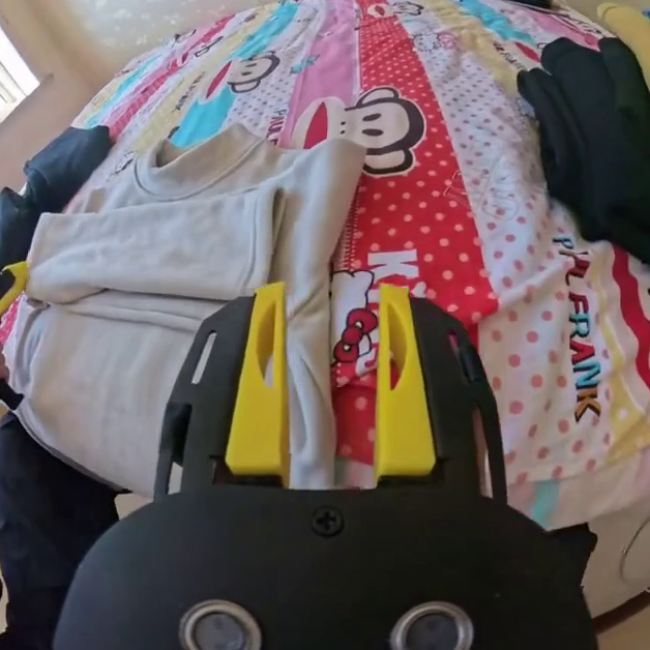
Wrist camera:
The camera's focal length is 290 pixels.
Tell me the distance from the camera to the spot at <425, 187>. [mm] Reply in plain English. -> 291 mm or so.
Given the spot at <197, 187> and the spot at <497, 298>, return the one farther from the camera. Reply in plain English. -> The spot at <197, 187> is further away.
Of the spot at <104, 169> and the spot at <156, 322>, which is a longer way from the camera? Reply in plain English. -> The spot at <104, 169>.
what is distance between the spot at <156, 322> and the spot at <497, 298>
[mm] Reply in plain English. -> That's roughly 331 mm.
Distance of the spot at <159, 96> from the lens in mm? Reply in plain English. -> Around 607 mm.
How far does the camera sit from the spot at <125, 286> in mm? Reply in plain English. -> It's 311 mm away.
